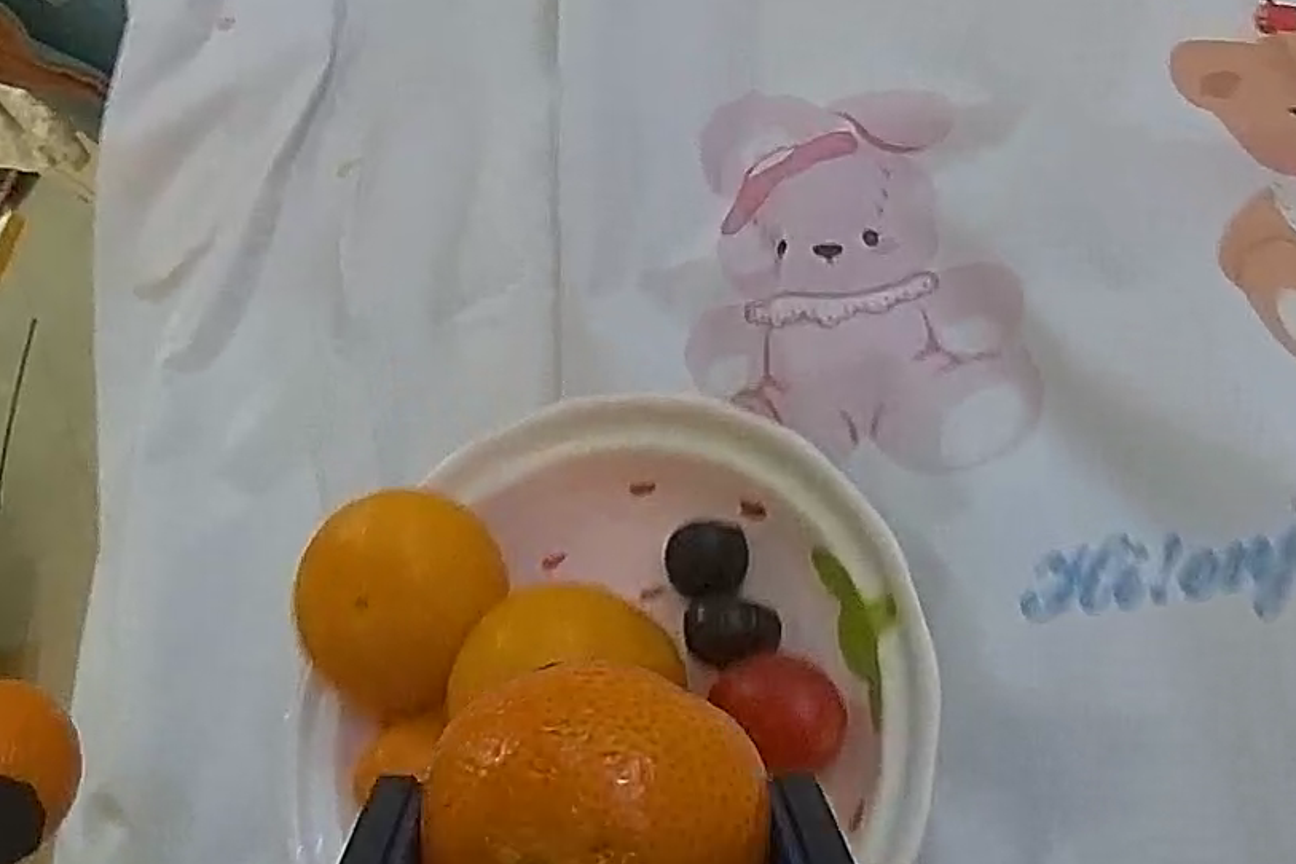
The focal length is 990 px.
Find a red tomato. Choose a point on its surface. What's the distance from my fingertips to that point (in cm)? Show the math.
Where the fingertips would meet: at (605, 824), depth ≈ 12.9 cm
Red tomato: at (780, 697), depth ≈ 23.2 cm
Forward = object depth - fingertip depth = 23.2 - 12.9 = 10.3 cm
Right of the fingertips ≈ 4.3 cm
Down from the fingertips ≈ -0.2 cm
Straight-line distance = √(forward² + right² + down²) = √(10.3² + 4.3² + (-0.2)²) = 11.2 cm
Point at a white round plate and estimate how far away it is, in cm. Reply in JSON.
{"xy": [585, 488], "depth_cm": 30.0}
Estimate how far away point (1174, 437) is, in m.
0.215
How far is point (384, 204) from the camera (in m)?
0.382
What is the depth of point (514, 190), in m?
0.350
